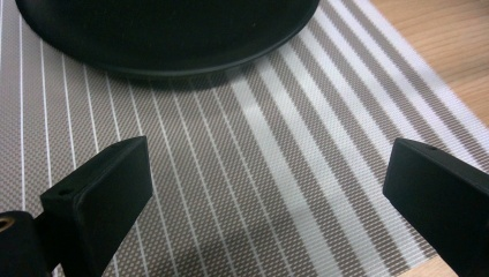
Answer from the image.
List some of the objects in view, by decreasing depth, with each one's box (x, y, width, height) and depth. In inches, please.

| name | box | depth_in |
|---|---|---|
| black plate | [16, 0, 302, 77] | 6.8 |
| striped woven placemat | [0, 0, 489, 276] | 5.7 |

